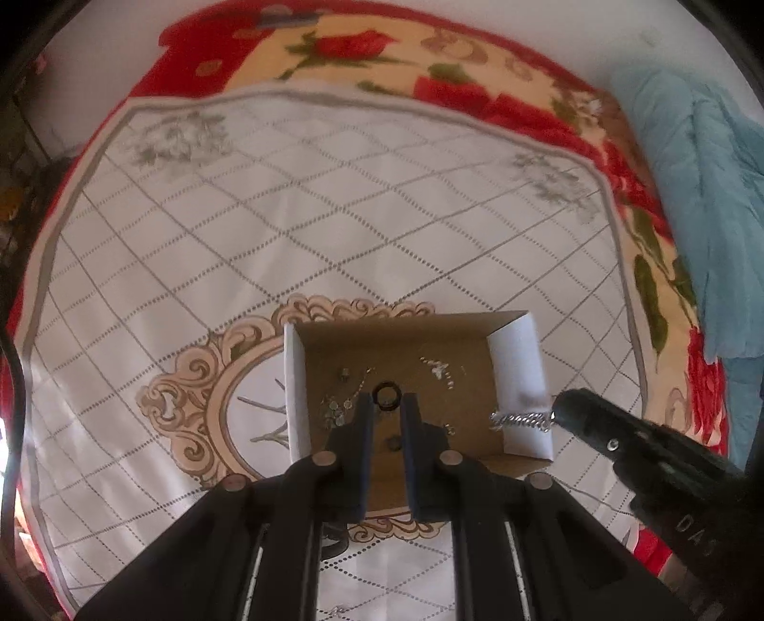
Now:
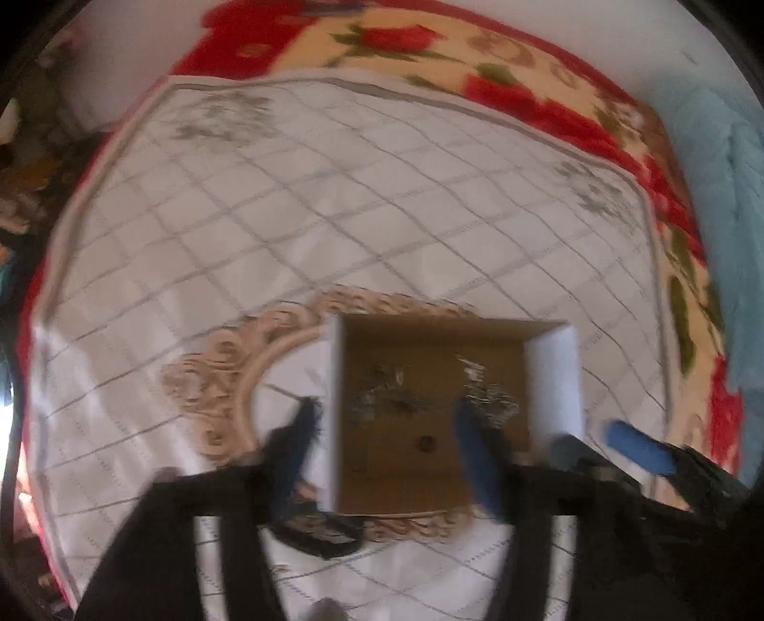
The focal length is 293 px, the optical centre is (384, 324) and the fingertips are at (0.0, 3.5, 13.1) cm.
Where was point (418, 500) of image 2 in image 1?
[391, 498]
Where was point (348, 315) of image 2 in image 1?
[305, 324]
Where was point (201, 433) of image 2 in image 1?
[180, 451]
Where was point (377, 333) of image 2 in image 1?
[336, 339]
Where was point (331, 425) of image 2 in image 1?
[297, 432]
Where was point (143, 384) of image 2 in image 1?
[122, 408]
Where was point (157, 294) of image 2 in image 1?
[127, 319]
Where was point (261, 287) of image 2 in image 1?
[225, 303]
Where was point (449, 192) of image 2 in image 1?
[401, 194]
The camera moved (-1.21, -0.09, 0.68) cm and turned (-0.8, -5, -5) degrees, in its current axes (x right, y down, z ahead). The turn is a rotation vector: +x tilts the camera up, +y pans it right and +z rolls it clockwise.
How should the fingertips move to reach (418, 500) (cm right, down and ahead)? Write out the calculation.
Same point in image 1: (391, 498)
Lens distortion: too large to triangulate
Depth by eye ≈ 15.4 cm
Right of the camera ≈ 2.0 cm
Down from the camera ≈ 10.7 cm
Offset = (right, down, depth) − fingertips = (2.0, 10.7, 15.4) − (0.0, 3.5, 13.1) = (2.0, 7.2, 2.3) cm
Would closing now pinch that exact spot? no
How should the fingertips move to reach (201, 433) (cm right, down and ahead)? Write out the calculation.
Same point in image 1: (180, 451)
Lens distortion: too large to triangulate
Depth by eye ≈ 19.6 cm
Right of the camera ≈ -15.2 cm
Down from the camera ≈ 9.1 cm
Offset = (right, down, depth) − fingertips = (-15.2, 9.1, 19.6) − (0.0, 3.5, 13.1) = (-15.2, 5.6, 6.5) cm
Would closing now pinch that exact spot? no
